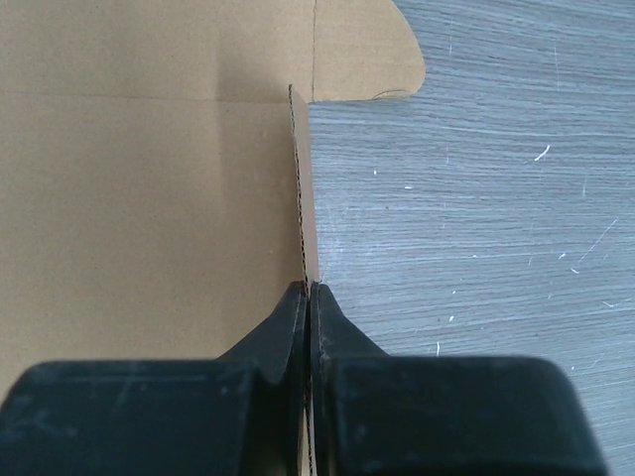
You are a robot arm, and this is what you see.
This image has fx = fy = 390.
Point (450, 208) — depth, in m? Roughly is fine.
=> Approximately 0.22 m
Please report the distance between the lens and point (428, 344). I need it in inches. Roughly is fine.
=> Approximately 10 in
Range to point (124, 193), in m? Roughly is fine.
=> Approximately 0.17 m
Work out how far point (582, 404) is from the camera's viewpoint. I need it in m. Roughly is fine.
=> Approximately 0.30 m
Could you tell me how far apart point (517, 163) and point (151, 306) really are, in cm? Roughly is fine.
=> Approximately 22 cm
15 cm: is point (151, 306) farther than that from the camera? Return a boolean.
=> True
